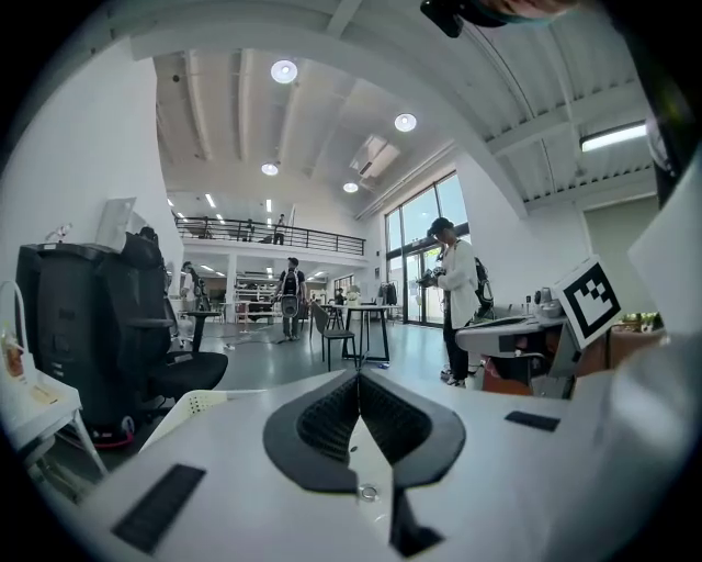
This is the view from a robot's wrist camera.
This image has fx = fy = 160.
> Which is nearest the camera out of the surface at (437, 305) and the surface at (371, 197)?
surface at (437, 305)
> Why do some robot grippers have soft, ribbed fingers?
Soft, ribbed fingers bend around an object's shape, giving a secure grip with less risk of damage.
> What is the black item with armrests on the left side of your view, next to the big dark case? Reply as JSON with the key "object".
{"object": "office chair"}
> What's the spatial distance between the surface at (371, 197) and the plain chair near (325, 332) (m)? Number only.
6.11
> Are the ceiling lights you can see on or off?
on
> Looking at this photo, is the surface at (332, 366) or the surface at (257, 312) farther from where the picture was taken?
surface at (257, 312)
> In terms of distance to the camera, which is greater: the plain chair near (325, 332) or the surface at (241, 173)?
surface at (241, 173)
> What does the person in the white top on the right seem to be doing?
handling a device while standing
